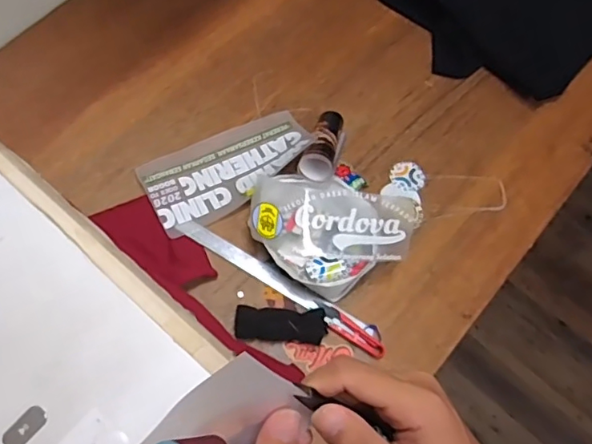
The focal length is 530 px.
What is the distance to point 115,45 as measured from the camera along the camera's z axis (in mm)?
966

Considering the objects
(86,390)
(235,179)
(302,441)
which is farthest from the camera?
(235,179)

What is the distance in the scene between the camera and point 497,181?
91.4 centimetres

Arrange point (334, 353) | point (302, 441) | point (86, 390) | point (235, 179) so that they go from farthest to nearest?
1. point (235, 179)
2. point (334, 353)
3. point (86, 390)
4. point (302, 441)

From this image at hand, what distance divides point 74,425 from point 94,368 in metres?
0.061

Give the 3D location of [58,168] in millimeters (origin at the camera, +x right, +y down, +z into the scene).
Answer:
(-380, -85, 811)

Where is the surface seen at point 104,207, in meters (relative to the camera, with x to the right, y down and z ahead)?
(-0.299, -0.023, 0.795)

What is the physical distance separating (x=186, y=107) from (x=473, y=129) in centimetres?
49.6

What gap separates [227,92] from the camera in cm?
92.7

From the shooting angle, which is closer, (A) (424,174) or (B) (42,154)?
(B) (42,154)

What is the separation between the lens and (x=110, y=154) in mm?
848

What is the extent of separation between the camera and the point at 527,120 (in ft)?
3.278

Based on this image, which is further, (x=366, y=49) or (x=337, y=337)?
(x=366, y=49)

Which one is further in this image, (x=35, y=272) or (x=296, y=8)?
(x=296, y=8)

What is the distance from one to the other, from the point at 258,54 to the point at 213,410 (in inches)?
32.38

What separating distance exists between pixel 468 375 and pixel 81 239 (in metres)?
1.328

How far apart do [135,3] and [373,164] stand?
1.839 ft

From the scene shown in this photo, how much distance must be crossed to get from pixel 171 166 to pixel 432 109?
1.519ft

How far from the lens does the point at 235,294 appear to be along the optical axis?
78.2 centimetres

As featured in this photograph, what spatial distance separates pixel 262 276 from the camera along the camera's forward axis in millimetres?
801

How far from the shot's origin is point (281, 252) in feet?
2.631

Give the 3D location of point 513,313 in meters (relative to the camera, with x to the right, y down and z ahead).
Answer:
(0.641, 0.281, 1.710)

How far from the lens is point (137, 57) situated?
95.1cm
